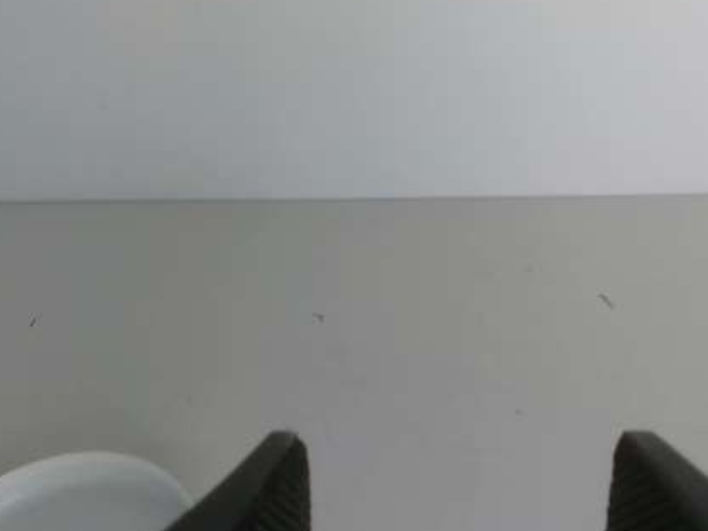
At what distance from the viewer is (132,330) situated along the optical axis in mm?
593

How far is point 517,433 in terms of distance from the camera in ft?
1.516

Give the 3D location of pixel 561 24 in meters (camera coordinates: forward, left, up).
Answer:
(0.523, -0.144, 0.167)

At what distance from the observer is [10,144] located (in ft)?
2.317

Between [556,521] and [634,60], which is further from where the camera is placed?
[634,60]

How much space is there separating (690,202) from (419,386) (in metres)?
0.277

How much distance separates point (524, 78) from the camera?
557 millimetres

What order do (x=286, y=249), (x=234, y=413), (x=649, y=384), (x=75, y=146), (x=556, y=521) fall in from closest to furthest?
(x=556, y=521), (x=649, y=384), (x=234, y=413), (x=286, y=249), (x=75, y=146)

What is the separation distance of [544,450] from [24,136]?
51.9 cm

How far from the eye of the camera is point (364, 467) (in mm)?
467

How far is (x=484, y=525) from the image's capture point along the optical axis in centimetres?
42.4

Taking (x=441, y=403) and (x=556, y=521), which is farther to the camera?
(x=441, y=403)

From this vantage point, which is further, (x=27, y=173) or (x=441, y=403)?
(x=27, y=173)

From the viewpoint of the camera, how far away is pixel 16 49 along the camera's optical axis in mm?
636

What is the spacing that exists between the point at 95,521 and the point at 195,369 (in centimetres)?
12.2

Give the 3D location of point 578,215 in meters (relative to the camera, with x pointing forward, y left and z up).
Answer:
(0.608, -0.182, 0.041)

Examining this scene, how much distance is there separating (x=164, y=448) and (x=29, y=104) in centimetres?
33.5

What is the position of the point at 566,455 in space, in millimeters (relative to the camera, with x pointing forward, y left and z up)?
(446, -127, -113)

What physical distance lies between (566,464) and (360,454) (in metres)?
0.126

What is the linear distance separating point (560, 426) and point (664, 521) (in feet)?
1.273

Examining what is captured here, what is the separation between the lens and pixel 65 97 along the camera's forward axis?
65.8cm

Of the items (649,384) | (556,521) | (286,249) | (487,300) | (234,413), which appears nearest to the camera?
(556,521)

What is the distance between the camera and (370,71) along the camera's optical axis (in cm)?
58.1
